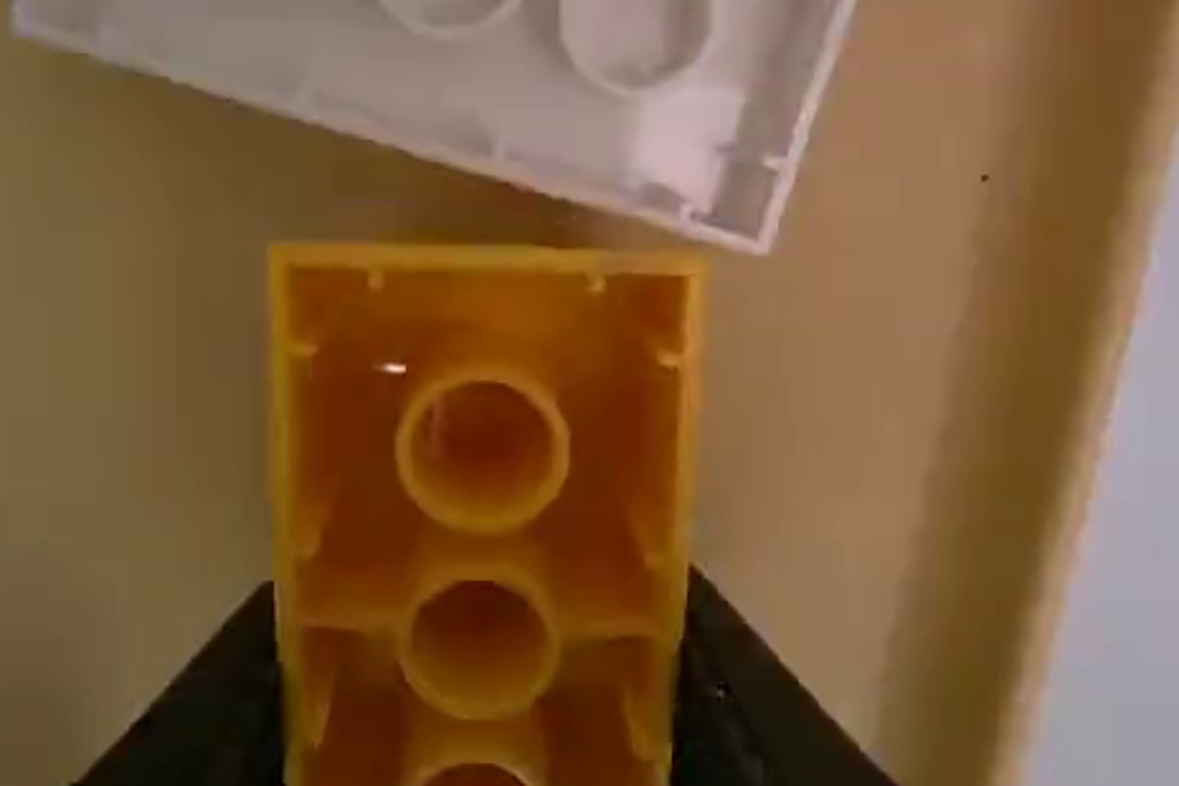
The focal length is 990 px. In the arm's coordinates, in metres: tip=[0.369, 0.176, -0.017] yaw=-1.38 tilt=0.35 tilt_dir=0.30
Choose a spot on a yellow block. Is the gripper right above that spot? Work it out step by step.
Yellow block: at (480, 561)
Going straight down, the gripper lands at: (480, 625)
Gap right in the image ≈ 0.001 m
Gap up in the image ≈ 0.013 m
Image right, in the arm's axes = (cos(yaw), sin(yaw)) = (cos(-1.38), sin(-1.38)) = (0.190, -0.982)
Image up, in the arm's axes = (-sin(yaw), cos(yaw)) = (0.982, 0.190)
Move = gap right × image right + gap up × image up = 0.001 × (0.190, -0.982) + 0.013 × (0.982, 0.190) = (0.013, 0.001) m
Goal = tip + move = (0.369, 0.176) + (0.013, 0.001) = (0.382, 0.177) m
Length of the move = √(0.013² + 0.001²) = 0.013 m
Lined up (within 0.02 m)? 0.013 < 0.02, so yes
